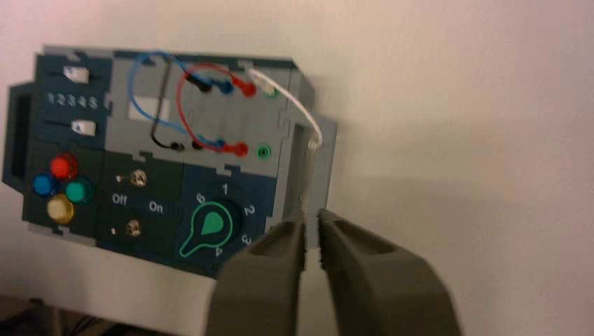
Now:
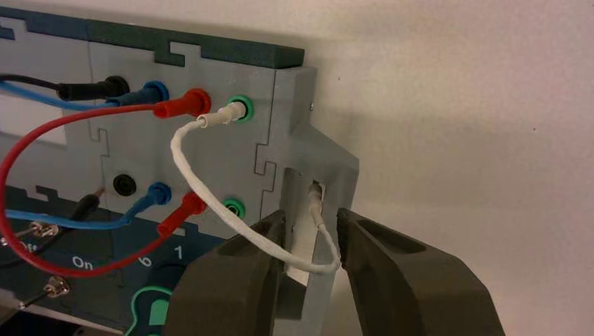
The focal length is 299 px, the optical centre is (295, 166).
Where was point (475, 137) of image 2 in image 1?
[417, 129]
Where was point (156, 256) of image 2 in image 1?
[209, 194]
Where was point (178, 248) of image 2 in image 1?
[225, 186]
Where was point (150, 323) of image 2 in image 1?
[202, 232]
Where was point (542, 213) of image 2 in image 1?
[472, 179]
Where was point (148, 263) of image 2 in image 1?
[203, 200]
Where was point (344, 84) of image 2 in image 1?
[332, 100]
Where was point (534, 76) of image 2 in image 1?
[445, 90]
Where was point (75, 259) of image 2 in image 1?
[151, 204]
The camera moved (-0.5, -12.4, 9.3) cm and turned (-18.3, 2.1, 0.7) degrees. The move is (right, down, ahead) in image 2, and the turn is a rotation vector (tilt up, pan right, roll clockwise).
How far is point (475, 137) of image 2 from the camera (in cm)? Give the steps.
Match in image 1: (417, 129)
Lens distortion: small
Corrected for the turn = (417, 129) rotated by (18.3, -2.1, -0.7) degrees = (414, 24)
Parallax in y = 24 − 137 = -113 px
Pixels from centre = 24 − 166 = -142 px
Depth = (focal length × move down − pixels from centre × move ahead) ÷ parallax = (299 × (-12.4) − (-142) × 9.3) ÷ (-113) = (-3707.6 − (-1320.6)) ÷ (-113) = -2387 ÷ (-113) = 21.1 cm
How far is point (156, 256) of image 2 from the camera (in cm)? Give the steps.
Match in image 1: (209, 194)
Lens distortion: small
Corrected for the turn = (209, 194) rotated by (18.3, -2.1, -0.7) degrees = (195, 98)
Parallax in y = 98 − 256 = -158 px
Pixels from centre = 98 − 166 = -68 px
Depth = (focal length × move down − pixels from centre × move ahead) ÷ parallax = (299 × (-12.4) − (-68) × 9.3) ÷ (-158) = (-3707.6 − (-632.4)) ÷ (-158) = -3075.2 ÷ (-158) = 19.5 cm
